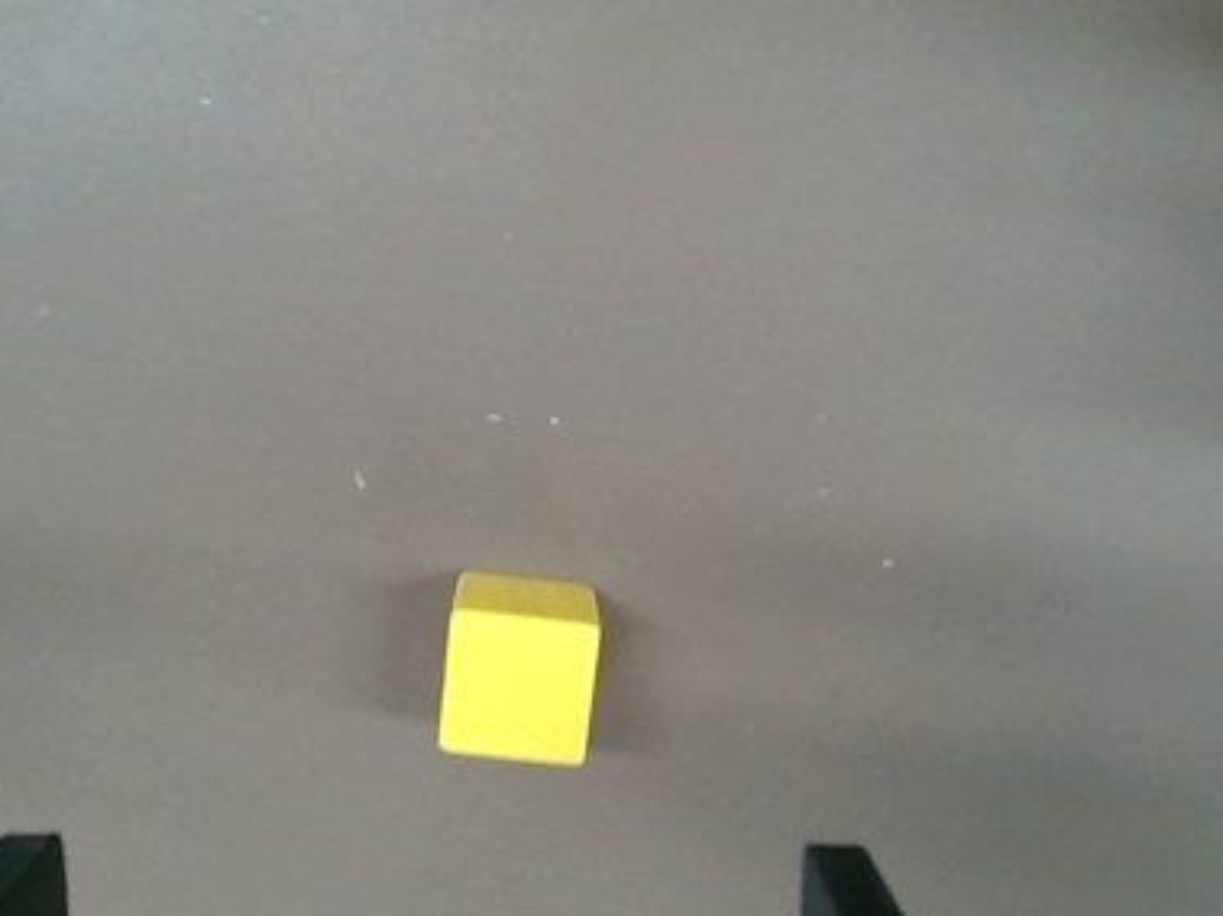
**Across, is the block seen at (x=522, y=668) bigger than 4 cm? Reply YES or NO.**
YES

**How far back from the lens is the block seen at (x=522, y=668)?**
410 mm

